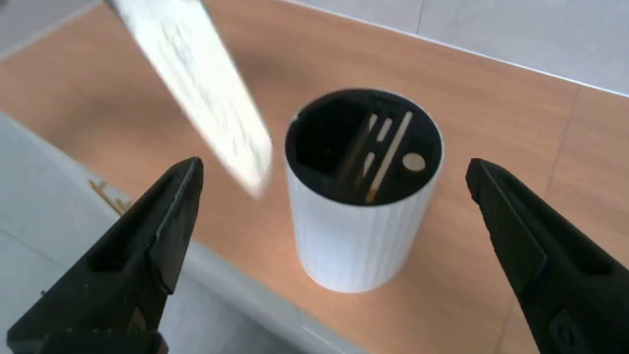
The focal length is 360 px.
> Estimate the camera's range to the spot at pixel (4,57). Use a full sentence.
The range from the camera to the spot at pixel (4,57) is 775 mm.
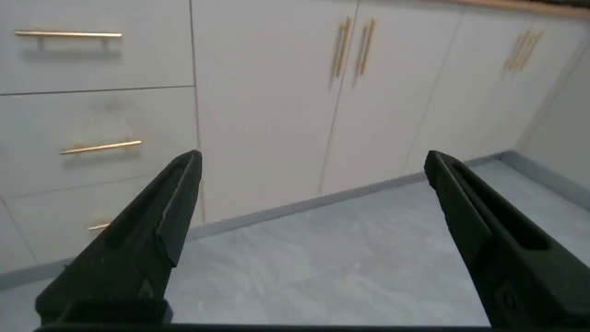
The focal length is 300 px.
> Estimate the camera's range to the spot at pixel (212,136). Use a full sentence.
The range from the camera to the spot at pixel (212,136) is 750 mm.
